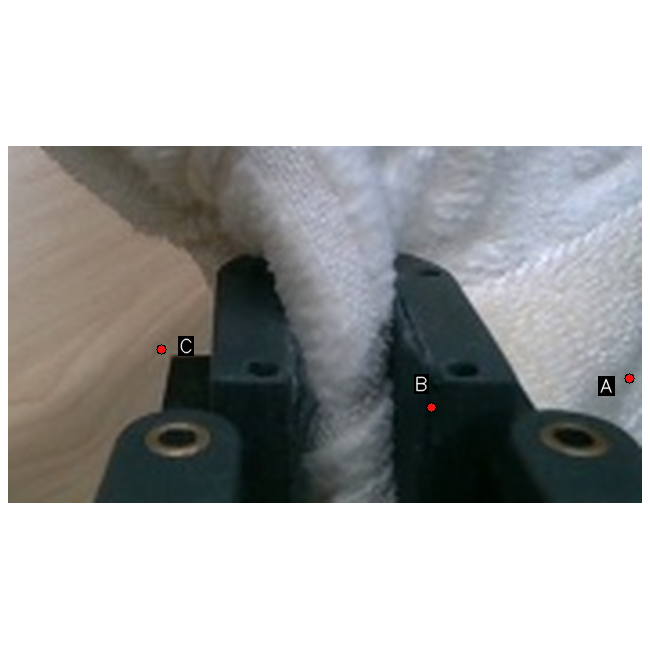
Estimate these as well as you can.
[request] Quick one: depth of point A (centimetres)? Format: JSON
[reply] {"estimate_cm": 13.1}
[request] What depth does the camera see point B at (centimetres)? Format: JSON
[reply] {"estimate_cm": 8.0}
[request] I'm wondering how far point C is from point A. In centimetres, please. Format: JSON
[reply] {"estimate_cm": 21.0}
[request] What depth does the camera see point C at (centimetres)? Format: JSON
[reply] {"estimate_cm": 30.7}
